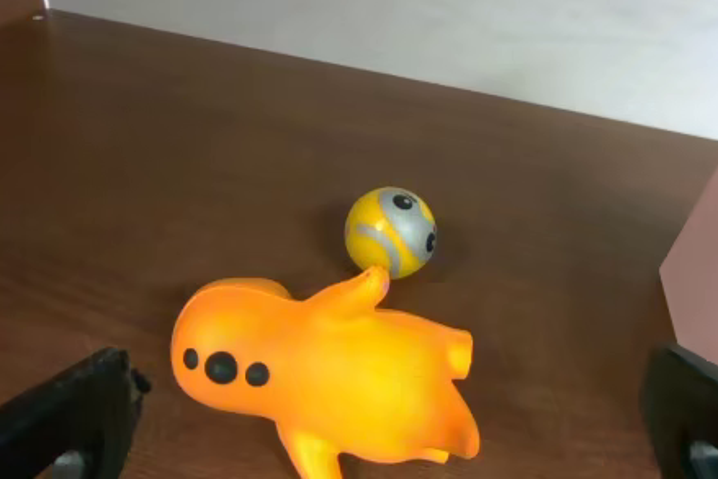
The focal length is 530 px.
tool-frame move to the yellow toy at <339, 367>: 2.3 centimeters left, 9.4 centimeters down, 9.5 centimeters forward
